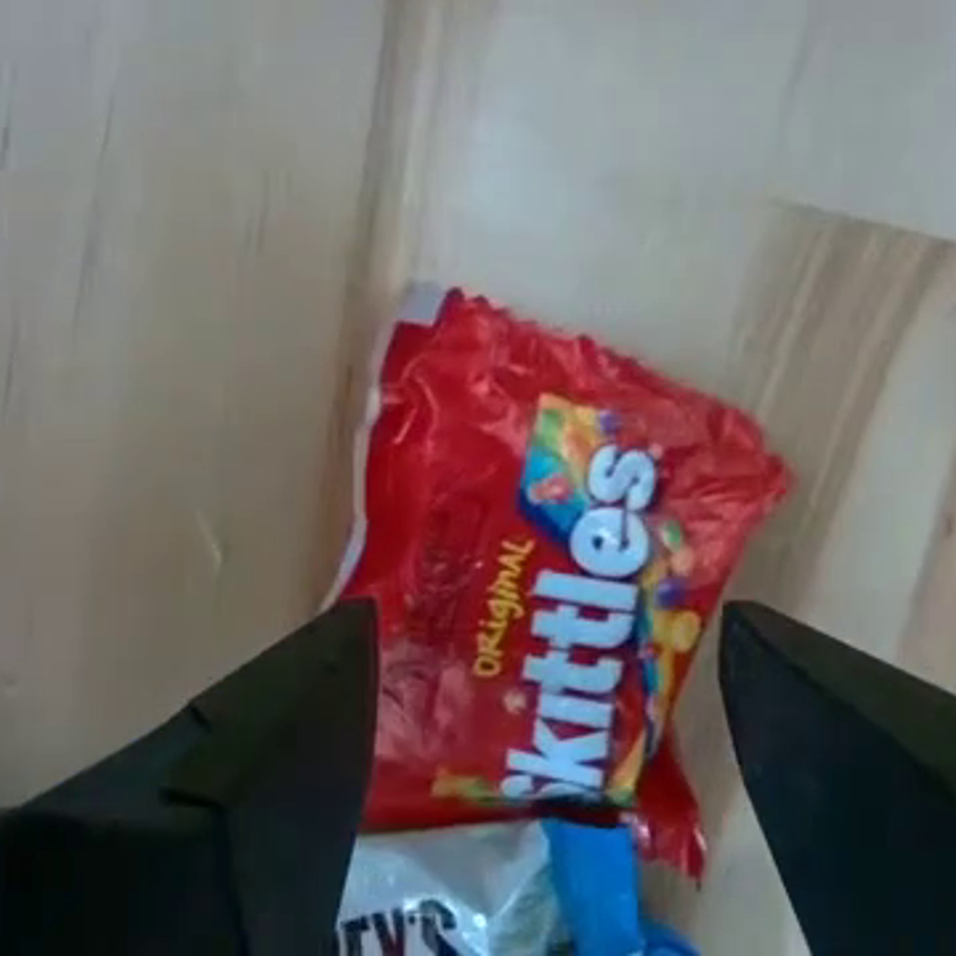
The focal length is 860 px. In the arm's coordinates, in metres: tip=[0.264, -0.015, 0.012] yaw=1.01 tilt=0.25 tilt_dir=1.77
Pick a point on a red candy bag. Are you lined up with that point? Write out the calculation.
Red candy bag: at (553, 633)
Spot straight below the gripper: (542, 619)
Gap right in the image ≈ 0.002 m
Gap up in the image ≈ -0.003 m
Image right, in the arm's axes = (cos(yaw), sin(yaw)) = (cos(1.01), sin(1.01)) = (0.532, 0.847)
Image up, in the arm's axes = (-sin(yaw), cos(yaw)) = (-0.847, 0.532)
Move = gap right * image right + gap up * image up = 0.002 * (0.532, 0.847) + (-0.003) * (-0.847, 0.532) = (0.004, 0.000) m
New position = tip + move = (0.264, -0.015) + (0.004, 0.000) = (0.268, -0.015) m
Distance to move = sqrt(0.004^2 + 0.000^2) = 0.004 m
Lined up (within 0.02 m)? 0.004 < 0.02, so yes
